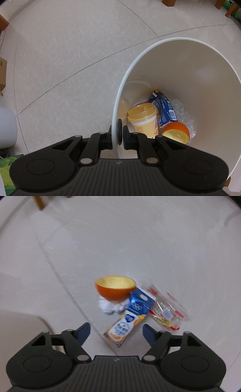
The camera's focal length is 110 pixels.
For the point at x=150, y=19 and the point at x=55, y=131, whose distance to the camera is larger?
The point at x=150, y=19
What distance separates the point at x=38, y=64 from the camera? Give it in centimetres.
36.5 centimetres
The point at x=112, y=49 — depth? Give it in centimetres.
34.5 centimetres
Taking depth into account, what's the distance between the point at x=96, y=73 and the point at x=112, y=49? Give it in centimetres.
9.9 centimetres
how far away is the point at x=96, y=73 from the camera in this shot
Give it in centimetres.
33.2 centimetres
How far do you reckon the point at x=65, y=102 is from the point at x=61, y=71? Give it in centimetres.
11.2 centimetres
